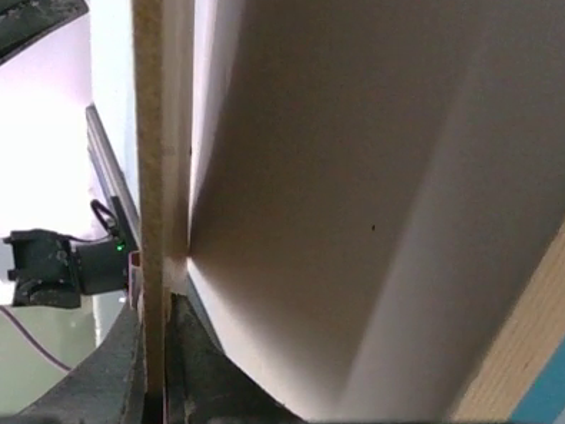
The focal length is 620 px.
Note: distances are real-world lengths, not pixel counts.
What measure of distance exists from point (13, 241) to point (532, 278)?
602 millimetres

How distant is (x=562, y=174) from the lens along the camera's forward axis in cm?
17.3

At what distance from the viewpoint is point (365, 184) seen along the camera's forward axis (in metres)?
0.249

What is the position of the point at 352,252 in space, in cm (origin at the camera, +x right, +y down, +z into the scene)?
(2.7, 1.7, 26.3)

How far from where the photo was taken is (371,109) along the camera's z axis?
239mm

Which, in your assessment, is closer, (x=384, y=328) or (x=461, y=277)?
(x=461, y=277)

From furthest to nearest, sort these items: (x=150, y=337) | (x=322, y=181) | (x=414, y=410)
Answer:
(x=322, y=181)
(x=414, y=410)
(x=150, y=337)

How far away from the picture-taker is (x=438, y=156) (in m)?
0.210

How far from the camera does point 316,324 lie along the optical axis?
11.72 inches

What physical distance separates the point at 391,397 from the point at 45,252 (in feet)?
1.706

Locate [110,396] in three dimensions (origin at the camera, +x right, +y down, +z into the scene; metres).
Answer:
(-0.023, 0.025, 0.080)

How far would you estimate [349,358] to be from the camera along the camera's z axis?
0.896ft

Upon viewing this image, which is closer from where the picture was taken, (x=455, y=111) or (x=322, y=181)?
(x=455, y=111)

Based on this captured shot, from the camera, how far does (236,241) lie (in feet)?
1.269

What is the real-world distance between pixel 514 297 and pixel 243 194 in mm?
203

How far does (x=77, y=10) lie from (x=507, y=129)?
0.936 ft

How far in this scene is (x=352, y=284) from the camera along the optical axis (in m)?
0.265

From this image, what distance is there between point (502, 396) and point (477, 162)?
70 millimetres

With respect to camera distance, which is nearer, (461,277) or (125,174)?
(461,277)

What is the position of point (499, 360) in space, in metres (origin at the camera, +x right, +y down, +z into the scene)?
(0.063, 0.044, 0.195)

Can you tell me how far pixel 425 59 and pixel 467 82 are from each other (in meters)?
0.020

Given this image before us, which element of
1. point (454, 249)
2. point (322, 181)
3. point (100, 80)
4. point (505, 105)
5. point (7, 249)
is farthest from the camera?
point (100, 80)

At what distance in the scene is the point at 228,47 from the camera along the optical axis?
0.362 metres
